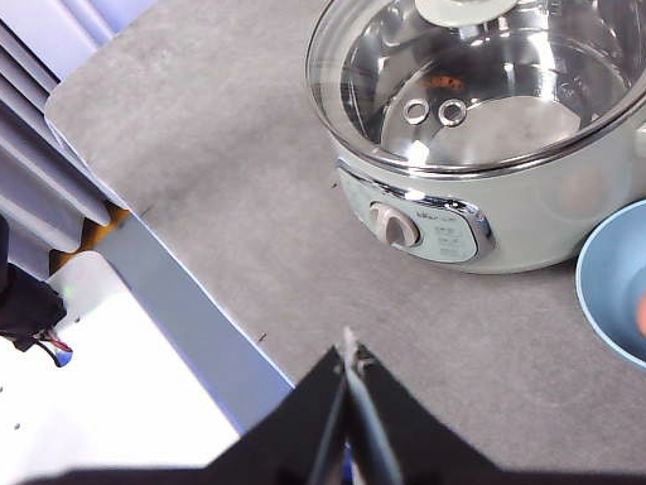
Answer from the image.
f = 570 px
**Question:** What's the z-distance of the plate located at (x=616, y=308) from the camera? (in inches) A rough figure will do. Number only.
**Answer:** 15

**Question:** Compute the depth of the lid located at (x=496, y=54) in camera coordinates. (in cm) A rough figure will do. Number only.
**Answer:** 45

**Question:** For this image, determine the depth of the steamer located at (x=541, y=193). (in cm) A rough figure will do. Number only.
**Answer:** 33

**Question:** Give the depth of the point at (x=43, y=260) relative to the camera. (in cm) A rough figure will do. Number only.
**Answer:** 170

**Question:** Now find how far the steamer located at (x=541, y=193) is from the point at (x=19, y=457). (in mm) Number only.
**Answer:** 484

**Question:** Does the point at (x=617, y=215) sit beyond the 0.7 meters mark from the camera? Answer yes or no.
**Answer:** no

